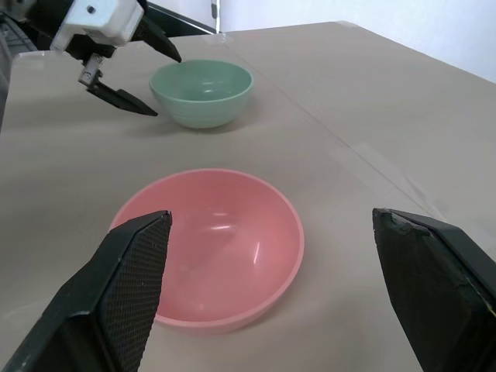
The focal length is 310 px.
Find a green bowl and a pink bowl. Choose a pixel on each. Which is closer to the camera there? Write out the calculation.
Green bowl: at (204, 93), depth ≈ 43.2 cm
Pink bowl: at (235, 255), depth ≈ 26.2 cm
Comparison: 26.2 < 43.2
Closer to the camera: pink bowl
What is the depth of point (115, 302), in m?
0.062
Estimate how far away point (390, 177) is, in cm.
35.2
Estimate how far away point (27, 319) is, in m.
0.218
